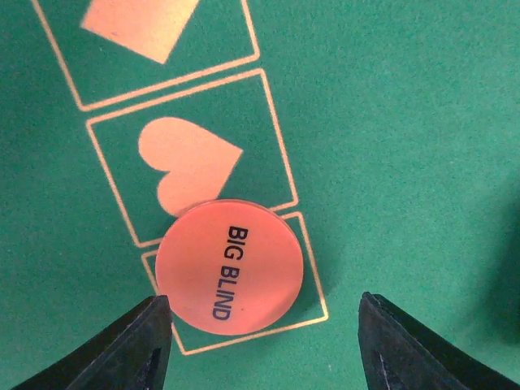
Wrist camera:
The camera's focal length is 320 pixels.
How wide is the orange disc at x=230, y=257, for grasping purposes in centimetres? 4.9 centimetres
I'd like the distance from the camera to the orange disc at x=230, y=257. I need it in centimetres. 10.5 centimetres
